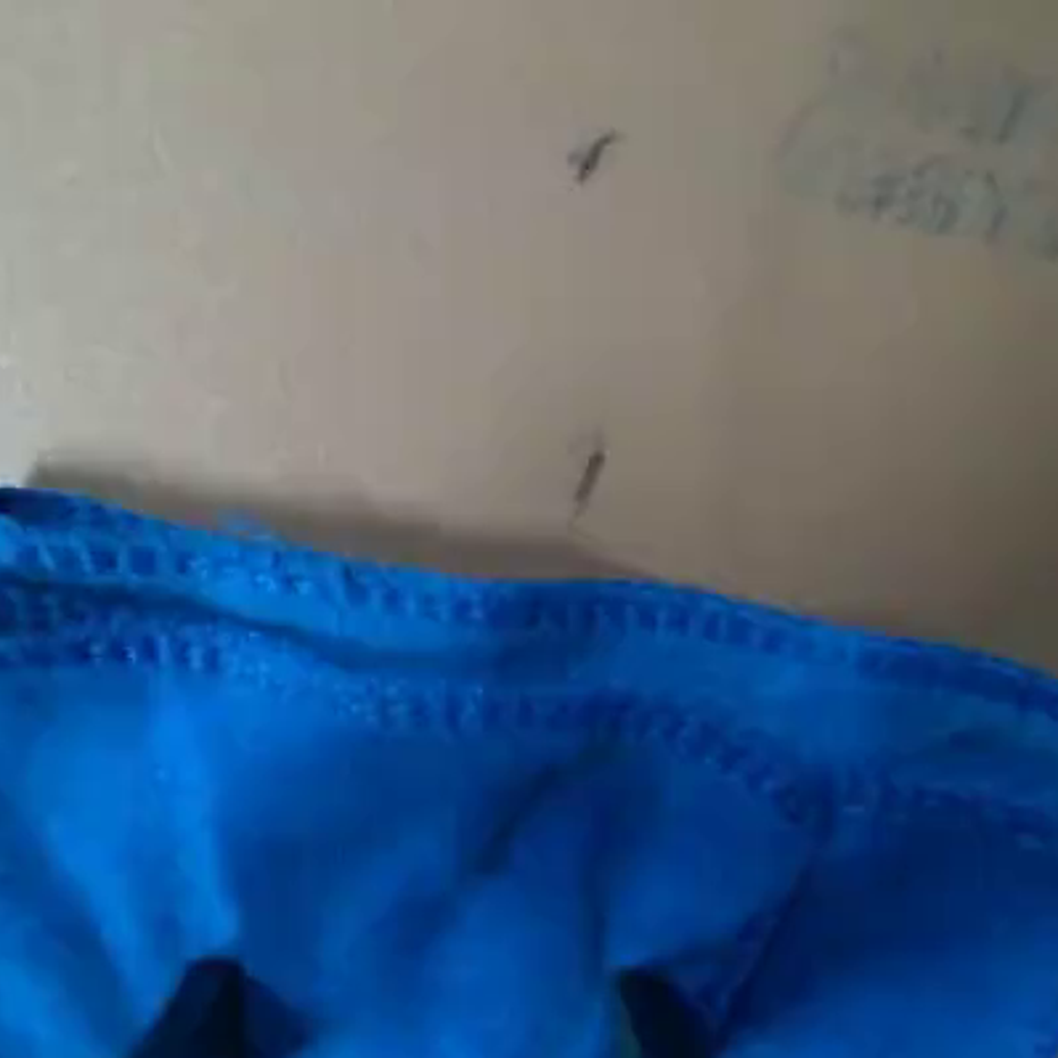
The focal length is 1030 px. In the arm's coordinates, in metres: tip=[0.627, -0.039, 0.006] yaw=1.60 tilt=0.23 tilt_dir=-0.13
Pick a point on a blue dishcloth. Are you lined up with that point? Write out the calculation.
Blue dishcloth: pixel (444, 802)
Going straight down, the gripper lands at: (429, 1000)
Gap right in the image ≈ 0.004 m
Gap up in the image ≈ 0.040 m
Image right, in the arm's axes = (cos(yaw), sin(yaw)) = (cos(1.60), sin(1.60)) = (-0.029, 1.000)
Image up, in the arm's axes = (-sin(yaw), cos(yaw)) = (-1.000, -0.029)
Move = gap right × image right + gap up × image up = 0.004 × (-0.029, 1.000) + 0.040 × (-1.000, -0.029) = (-0.040, 0.003) m
Goal = tip + move = (0.627, -0.039) + (-0.040, 0.003) = (0.587, -0.036) m
Distance to move = √((-0.040)² + 0.003²) = 0.040 m
Lined up (within 0.02 m)? 0.040 ≥ 0.02, so no
